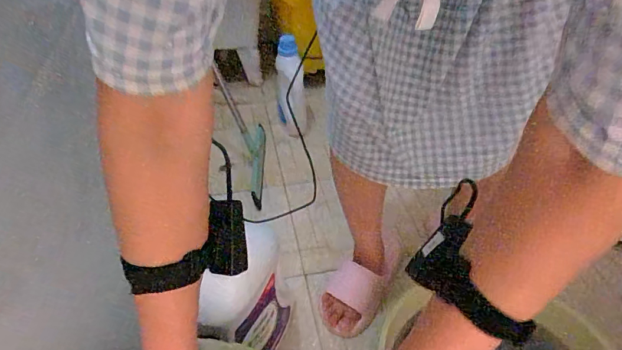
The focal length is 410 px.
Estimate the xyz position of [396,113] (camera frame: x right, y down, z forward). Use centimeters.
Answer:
(12.7, -9.1, 60.8)

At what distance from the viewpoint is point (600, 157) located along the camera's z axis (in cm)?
23.8

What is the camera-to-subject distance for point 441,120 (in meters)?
0.629

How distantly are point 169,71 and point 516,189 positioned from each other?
254mm

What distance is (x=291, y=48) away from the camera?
49.30 inches

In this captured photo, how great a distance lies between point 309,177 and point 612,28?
988 mm

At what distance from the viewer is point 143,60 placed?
10.19 inches

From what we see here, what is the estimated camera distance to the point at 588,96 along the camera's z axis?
224mm

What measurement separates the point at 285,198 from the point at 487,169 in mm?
614

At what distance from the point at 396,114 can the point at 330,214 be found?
49.5 cm

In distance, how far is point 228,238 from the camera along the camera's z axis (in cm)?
38.1

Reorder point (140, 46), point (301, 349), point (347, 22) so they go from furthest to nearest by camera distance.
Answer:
point (301, 349) > point (347, 22) > point (140, 46)

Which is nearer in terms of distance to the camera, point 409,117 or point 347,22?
point 347,22

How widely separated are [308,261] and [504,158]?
20.40 inches

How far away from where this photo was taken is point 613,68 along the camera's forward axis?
0.210m

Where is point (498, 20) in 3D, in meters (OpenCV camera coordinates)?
(0.240, -0.197, 0.525)

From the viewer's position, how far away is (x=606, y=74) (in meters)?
0.213

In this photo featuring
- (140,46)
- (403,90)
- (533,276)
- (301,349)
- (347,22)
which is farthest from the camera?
(301,349)

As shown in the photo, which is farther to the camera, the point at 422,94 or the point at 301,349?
the point at 301,349

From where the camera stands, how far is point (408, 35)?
1.914ft

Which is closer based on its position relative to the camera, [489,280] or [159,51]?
[159,51]

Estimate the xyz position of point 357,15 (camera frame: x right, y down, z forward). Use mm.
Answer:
(61, -208, 533)

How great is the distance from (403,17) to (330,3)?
0.348 feet
